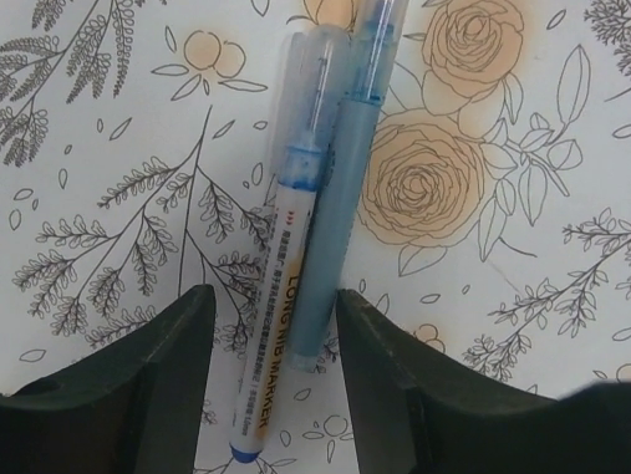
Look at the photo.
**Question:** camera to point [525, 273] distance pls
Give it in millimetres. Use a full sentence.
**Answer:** Seen from the camera, point [525, 273] lies at a depth of 152mm.

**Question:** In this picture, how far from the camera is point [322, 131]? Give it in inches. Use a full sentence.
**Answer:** Point [322, 131] sits 5.2in from the camera.

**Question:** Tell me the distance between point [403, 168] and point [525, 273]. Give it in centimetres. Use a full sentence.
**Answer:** Point [403, 168] and point [525, 273] sit about 5.0cm from each other.

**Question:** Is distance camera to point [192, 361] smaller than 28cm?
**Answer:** Yes.

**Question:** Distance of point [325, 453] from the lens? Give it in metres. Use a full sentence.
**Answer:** From the viewpoint of this photo, point [325, 453] is 0.167m away.

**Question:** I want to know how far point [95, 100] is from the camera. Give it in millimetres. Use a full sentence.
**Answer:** The z-distance from the camera to point [95, 100] is 137mm.

